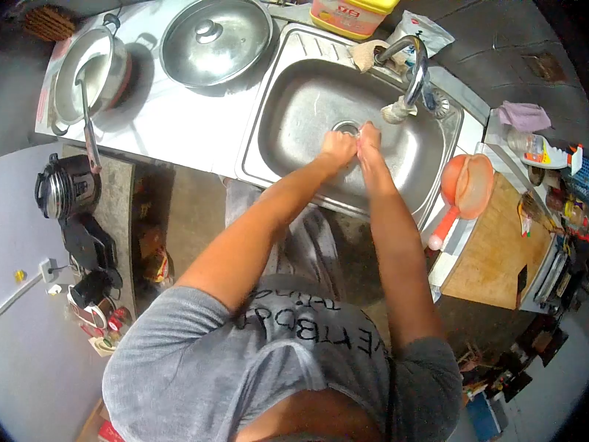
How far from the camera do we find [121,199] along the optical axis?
78.8cm

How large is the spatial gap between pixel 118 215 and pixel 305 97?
93.4cm

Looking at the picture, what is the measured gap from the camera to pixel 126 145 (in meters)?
0.486

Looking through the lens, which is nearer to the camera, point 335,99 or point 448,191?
point 448,191

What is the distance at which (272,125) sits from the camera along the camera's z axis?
1.948ft

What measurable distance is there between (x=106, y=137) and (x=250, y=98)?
0.461 meters

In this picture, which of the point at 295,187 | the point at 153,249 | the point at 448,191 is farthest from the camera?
the point at 153,249

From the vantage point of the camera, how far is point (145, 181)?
1.122m

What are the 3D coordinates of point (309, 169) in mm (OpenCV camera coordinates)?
(25, -88, 386)

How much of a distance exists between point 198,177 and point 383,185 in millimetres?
1175

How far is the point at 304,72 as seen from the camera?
1.739ft

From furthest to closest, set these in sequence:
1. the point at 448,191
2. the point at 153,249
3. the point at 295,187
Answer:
the point at 153,249 > the point at 448,191 > the point at 295,187

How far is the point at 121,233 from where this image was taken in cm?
84.0

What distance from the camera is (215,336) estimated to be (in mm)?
166

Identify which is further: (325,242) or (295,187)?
(325,242)

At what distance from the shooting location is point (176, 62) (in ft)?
1.313

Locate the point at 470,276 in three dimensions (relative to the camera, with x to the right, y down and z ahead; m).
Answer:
(0.627, 0.194, 0.606)

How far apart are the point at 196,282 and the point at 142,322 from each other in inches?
2.65

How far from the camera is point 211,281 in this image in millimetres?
205

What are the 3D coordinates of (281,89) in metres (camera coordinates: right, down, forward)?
(-0.032, -0.358, 0.544)

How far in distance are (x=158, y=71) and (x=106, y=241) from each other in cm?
89.0

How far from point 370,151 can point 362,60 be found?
0.210 meters

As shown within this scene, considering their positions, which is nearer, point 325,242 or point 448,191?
point 448,191
